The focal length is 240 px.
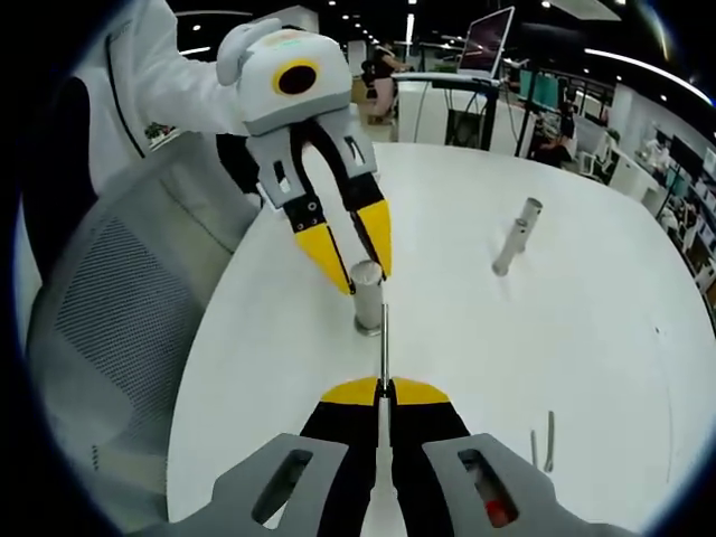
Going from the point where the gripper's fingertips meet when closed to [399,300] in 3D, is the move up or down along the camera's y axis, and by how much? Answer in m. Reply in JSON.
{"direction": "up", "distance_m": 0.039}

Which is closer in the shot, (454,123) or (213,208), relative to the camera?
(213,208)

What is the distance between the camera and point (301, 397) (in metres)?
0.150

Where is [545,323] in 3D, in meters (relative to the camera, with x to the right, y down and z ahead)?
(0.163, 0.047, 0.178)

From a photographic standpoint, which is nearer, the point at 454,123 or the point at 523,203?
the point at 523,203

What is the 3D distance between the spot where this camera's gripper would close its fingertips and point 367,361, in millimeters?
44

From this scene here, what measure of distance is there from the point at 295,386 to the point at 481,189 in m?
0.364

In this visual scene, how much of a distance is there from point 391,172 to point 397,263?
206 millimetres

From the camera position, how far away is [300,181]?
140 millimetres

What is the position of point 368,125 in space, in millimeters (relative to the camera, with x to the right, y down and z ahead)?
(-60, -2217, 3072)

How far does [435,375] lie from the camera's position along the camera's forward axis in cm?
15.9

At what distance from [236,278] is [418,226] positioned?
214 millimetres

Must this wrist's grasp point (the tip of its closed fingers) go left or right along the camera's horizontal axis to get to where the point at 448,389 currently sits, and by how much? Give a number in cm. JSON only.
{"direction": "right", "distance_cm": 5.0}

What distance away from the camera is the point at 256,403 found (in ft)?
0.475

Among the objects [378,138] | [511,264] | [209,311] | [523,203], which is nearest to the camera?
[209,311]

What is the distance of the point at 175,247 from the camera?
0.658 feet

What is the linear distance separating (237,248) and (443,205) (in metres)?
0.271

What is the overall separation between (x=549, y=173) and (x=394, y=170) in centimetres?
39.1

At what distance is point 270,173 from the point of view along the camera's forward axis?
13.6 cm

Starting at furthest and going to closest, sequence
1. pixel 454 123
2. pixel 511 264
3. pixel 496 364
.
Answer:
pixel 454 123, pixel 511 264, pixel 496 364

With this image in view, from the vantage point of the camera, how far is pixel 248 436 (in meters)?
0.126

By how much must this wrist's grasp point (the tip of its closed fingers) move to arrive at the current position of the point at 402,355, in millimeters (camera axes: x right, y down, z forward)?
(18, 0, 46)

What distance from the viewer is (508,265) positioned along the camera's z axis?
20.9cm

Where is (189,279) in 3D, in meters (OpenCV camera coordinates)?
(-0.212, 0.006, 0.216)

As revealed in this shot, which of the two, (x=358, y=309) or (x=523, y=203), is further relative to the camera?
(x=523, y=203)

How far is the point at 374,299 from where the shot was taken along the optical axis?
0.153m

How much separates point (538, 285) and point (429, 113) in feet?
6.363
